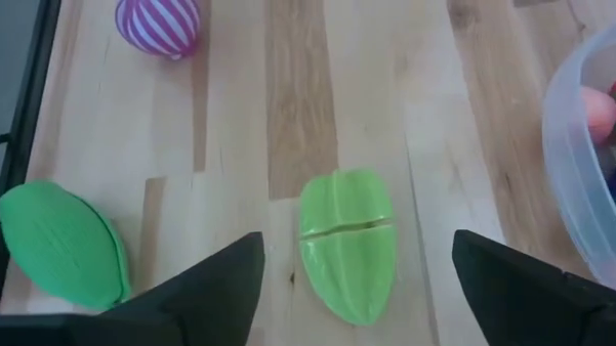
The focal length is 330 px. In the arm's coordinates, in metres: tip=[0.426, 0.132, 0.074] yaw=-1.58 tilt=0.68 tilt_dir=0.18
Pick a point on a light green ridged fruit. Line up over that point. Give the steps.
Light green ridged fruit: pixel (347, 221)
Going straight down, the gripper lands at: (365, 257)
Gap right in the picture ≈ -0.008 m
Gap up in the picture ≈ 0.017 m
Picture right, in the arm's axes = (cos(yaw), sin(yaw)) = (cos(-1.58), sin(-1.58)) = (-0.009, -1.000)
Picture up, in the arm's axes = (-sin(yaw), cos(yaw)) = (1.000, -0.009)
Move = gap right × picture right + gap up × picture up = -0.008 × (-0.009, -1.000) + 0.017 × (1.000, -0.009) = (0.017, 0.008) m
New position = tip + move = (0.426, 0.132) + (0.017, 0.008) = (0.443, 0.140) m
Distance to move = √(0.017² + 0.008²) = 0.019 m
Lined up already (within 0.02 m)? 0.019 < 0.02, so yes
